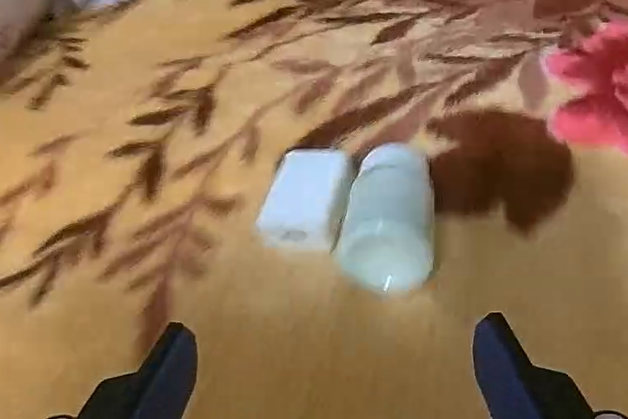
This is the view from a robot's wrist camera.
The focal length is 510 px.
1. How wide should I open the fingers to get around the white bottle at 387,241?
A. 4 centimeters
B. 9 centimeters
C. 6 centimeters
A. 4 centimeters
